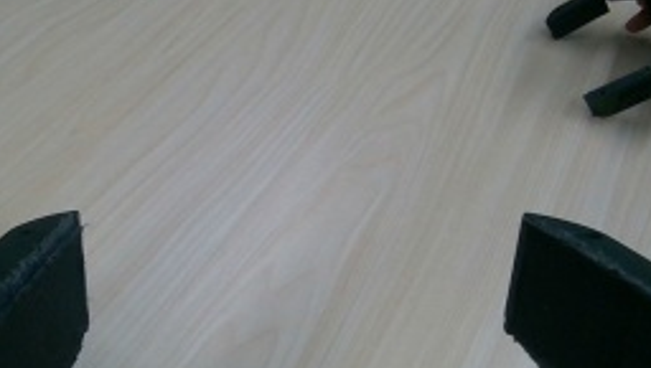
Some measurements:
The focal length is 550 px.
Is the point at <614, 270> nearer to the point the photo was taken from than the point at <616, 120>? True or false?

true

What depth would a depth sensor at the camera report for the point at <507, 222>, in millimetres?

~345 mm

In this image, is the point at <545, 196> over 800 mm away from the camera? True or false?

false

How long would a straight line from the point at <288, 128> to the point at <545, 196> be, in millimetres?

~167 mm

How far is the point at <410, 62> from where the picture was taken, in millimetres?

~429 mm

